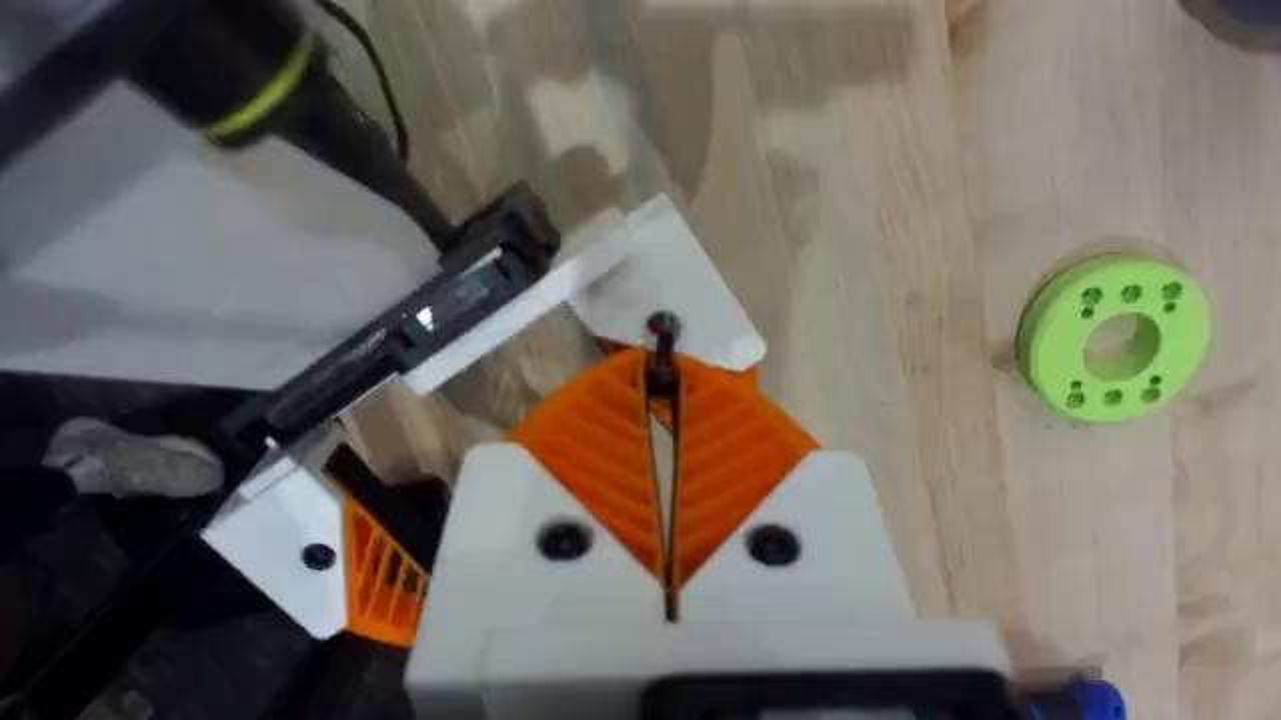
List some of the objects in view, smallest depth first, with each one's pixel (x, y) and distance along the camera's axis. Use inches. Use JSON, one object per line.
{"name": "dark round object", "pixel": [775, 547], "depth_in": 3.8}
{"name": "dark round object", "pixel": [561, 541], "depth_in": 3.9}
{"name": "dark round object", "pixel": [319, 557], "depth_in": 8.5}
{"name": "green plastic ring", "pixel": [1171, 335], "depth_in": 14.5}
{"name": "gray shoe", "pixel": [99, 457], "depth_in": 50.6}

